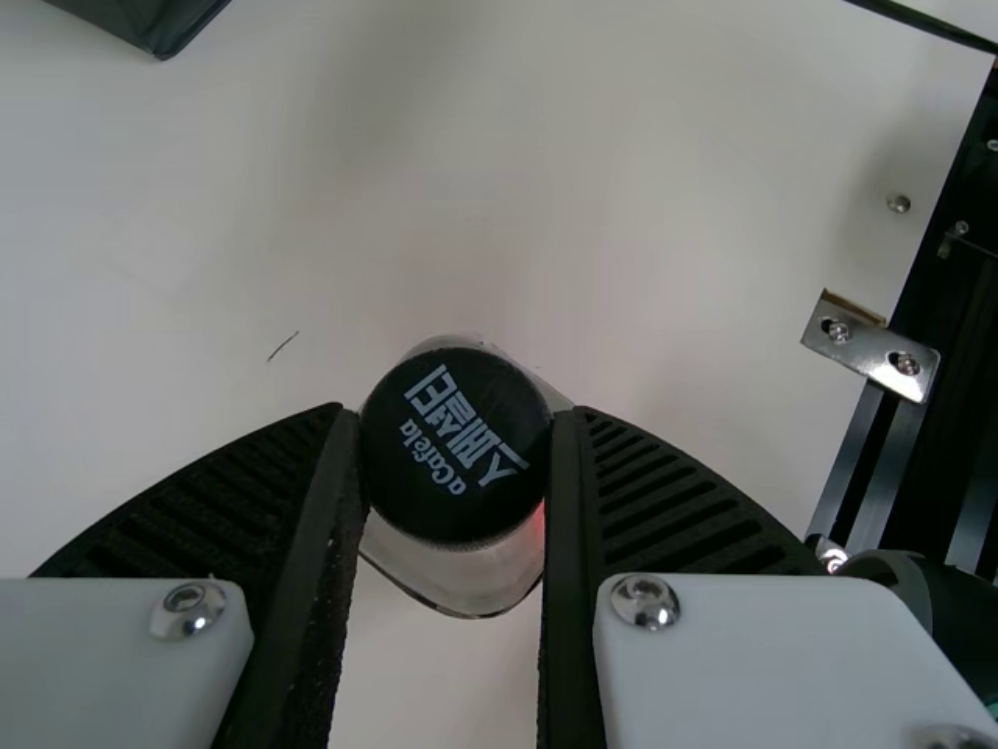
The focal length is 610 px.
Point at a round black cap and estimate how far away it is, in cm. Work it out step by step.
Location: (456, 422)
Edges: (455, 348), (455, 546)
Size in pixels = 546 - 348 = 198 px
Actual size ≈ 4.0 cm
Depth = focal length × actual size / size in pixels = 610 × 4.0 / 198 = 12.3 cm
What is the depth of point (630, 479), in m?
0.102
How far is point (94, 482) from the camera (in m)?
0.296
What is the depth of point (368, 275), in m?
0.338
